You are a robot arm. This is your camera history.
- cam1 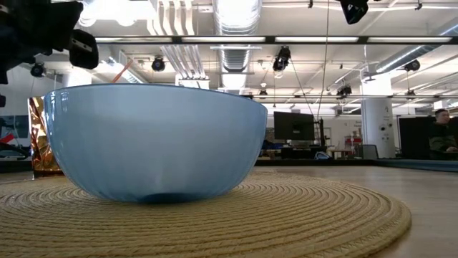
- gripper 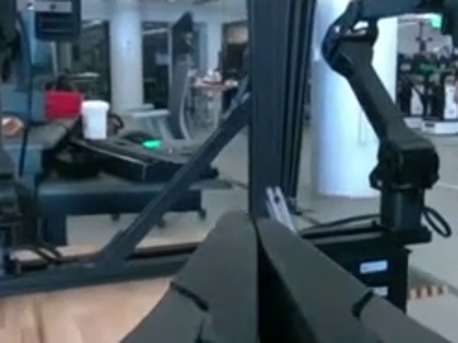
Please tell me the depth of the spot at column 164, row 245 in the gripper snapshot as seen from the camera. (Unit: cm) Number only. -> 67
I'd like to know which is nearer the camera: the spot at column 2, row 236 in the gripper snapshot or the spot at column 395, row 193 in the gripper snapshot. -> spot at column 2, row 236 in the gripper snapshot
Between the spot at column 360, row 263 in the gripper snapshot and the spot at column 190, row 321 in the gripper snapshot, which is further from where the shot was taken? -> spot at column 360, row 263 in the gripper snapshot
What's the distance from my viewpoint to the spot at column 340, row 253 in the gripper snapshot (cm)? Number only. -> 88
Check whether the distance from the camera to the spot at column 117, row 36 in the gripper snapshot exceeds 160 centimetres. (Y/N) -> Y
